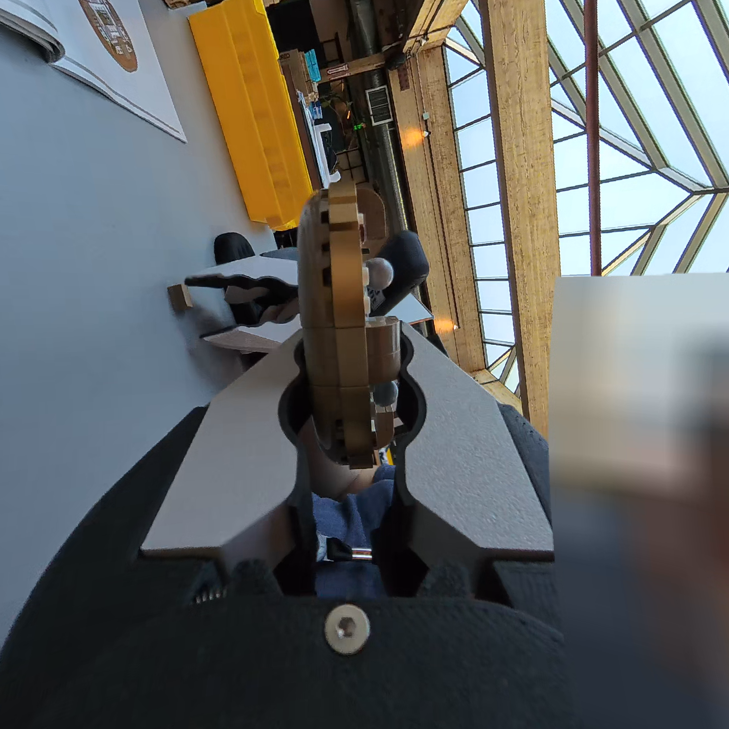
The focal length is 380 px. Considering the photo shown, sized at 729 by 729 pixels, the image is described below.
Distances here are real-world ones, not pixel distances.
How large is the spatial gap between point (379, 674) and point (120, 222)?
0.26 m

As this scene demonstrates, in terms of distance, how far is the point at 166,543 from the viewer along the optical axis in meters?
0.06

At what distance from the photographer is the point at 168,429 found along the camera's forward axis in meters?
0.22

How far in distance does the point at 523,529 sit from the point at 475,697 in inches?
1.12

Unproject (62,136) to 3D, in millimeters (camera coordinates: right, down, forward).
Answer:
(-150, -113, 186)

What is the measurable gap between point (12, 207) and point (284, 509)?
0.17 metres

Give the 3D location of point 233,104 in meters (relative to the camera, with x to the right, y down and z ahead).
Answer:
(-0.187, -0.370, 0.538)

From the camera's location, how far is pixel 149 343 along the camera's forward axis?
21.9 cm

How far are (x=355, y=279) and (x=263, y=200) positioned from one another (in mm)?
558

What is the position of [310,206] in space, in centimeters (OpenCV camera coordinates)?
(-1.5, -4.3, 10.2)

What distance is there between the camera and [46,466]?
0.13 m

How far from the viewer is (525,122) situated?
4121 mm

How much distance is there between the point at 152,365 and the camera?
0.710 feet

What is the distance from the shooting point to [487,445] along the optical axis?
8.3 centimetres

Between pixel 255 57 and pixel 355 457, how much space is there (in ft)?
2.04

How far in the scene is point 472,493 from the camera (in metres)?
0.07

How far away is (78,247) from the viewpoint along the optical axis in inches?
7.02
